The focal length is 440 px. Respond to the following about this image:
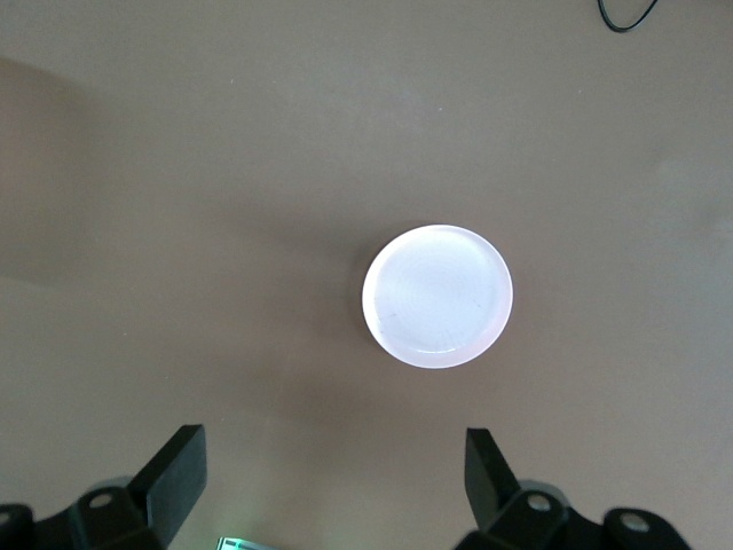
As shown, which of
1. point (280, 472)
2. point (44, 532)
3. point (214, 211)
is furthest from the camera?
point (280, 472)

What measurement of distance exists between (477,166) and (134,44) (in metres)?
0.42

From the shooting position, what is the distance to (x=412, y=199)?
1.767ft

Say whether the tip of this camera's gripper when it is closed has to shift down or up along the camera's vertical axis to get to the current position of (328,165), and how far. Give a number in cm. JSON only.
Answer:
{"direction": "up", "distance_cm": 19.3}

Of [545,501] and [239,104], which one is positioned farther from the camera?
[239,104]

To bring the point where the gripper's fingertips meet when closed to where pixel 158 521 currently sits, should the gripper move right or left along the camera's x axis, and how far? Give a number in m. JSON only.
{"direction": "left", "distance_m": 0.045}

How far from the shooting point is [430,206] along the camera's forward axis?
0.54 metres

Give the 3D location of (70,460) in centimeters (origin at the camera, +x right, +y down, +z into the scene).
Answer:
(-42.9, 26.3, 63.0)

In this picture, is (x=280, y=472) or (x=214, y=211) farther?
(x=280, y=472)

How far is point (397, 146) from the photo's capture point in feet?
1.72

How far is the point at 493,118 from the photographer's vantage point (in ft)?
1.69

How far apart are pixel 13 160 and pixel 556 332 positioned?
709 millimetres

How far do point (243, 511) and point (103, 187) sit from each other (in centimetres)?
48.9

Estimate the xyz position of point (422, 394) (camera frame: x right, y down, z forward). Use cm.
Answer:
(7.1, 16.0, 60.1)

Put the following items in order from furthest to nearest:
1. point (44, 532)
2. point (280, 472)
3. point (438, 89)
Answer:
point (280, 472) → point (438, 89) → point (44, 532)

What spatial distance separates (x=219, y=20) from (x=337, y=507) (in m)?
0.66

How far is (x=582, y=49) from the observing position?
1.630 ft

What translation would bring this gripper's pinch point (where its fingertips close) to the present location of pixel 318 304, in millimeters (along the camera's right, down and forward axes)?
(-54, -25, 407)

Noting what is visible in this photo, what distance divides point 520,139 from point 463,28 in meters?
0.14

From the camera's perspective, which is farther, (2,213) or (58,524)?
(2,213)

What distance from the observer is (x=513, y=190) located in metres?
0.54

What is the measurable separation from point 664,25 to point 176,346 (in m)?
0.70

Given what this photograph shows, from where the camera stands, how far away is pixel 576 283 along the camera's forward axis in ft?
1.85

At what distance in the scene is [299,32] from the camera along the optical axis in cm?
49.4

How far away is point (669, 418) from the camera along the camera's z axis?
1.997 feet

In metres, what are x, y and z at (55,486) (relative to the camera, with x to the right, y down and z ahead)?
(-0.458, 0.306, 0.641)

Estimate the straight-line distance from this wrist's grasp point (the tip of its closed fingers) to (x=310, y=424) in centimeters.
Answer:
47.8
